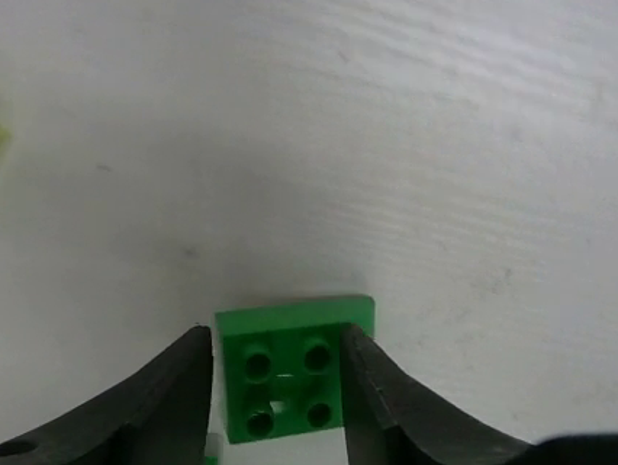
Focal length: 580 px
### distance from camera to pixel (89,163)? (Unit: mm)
168 mm.

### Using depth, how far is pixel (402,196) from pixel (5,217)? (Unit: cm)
11.9 cm.

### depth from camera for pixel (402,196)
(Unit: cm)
17.1 cm.

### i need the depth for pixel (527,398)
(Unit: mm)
183 mm.

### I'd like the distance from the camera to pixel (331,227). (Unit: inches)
6.8 in.

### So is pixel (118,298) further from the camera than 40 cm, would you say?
No.

